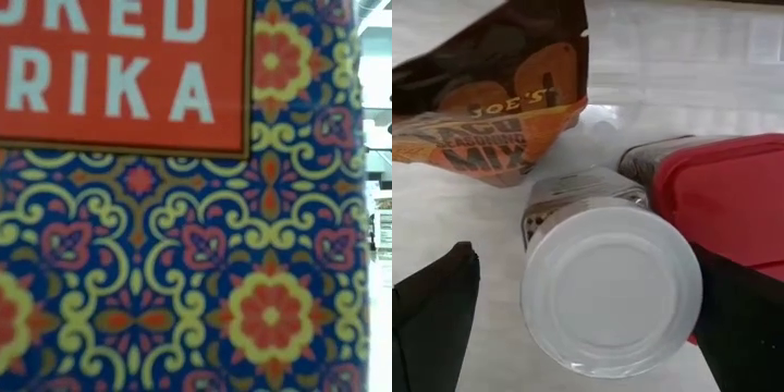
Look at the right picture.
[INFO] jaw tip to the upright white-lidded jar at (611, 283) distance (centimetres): 2.9
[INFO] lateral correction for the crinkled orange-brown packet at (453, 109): left
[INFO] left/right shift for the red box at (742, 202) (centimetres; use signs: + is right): 5.1
